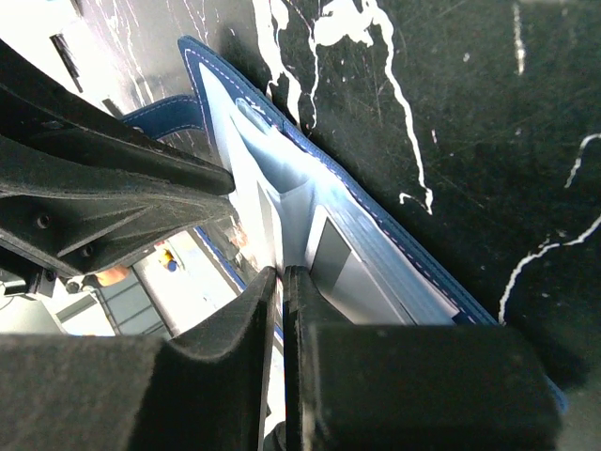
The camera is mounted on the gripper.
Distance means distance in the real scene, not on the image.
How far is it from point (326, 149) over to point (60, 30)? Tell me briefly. approx 55.0cm
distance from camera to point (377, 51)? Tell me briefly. It's 7.6cm away.
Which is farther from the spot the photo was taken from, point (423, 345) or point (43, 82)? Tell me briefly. Point (43, 82) sits farther back.
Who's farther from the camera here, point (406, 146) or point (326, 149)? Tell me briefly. Point (326, 149) is farther.
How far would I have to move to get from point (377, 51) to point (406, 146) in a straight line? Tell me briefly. Looks like 2.1cm.
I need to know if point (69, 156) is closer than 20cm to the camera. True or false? true
